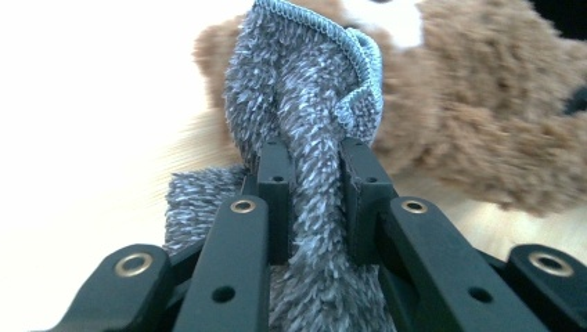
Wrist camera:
Tell me how far into the scene the grey cloth at (312, 139) sits, measured from the camera. In centimetres, please. Tell me briefly. 9.9 cm, roughly.
I need the actual distance from the grey cloth at (312, 139) to point (98, 132), not the on-screen one. In centimetres, please. Tell me briefly. I'd say 17.5 cm.
I need to know which is nearer the camera, point (26, 174) or point (306, 300). Tell me briefly. Point (306, 300) is closest.
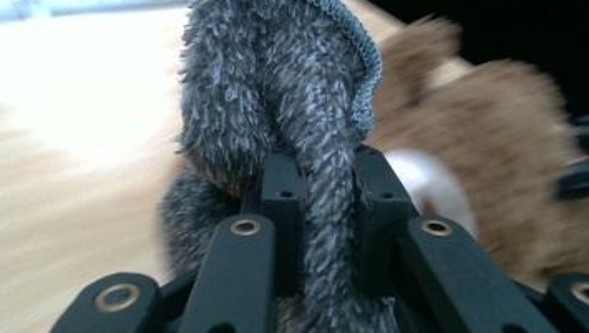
Tell me how far into the scene point (397, 265) sits, measured from the camera. In centimetres, please. Tell me briefly. 8.1 cm, roughly.
I need the actual distance from the grey cloth at (279, 105) to point (221, 322), not the on-screen one. In centimetres, please. Tell me briefly. I'd say 7.6 cm.
I need to know which is nearer the camera, the grey cloth at (279, 105) or point (435, 304). Tell me briefly. Point (435, 304) is closest.
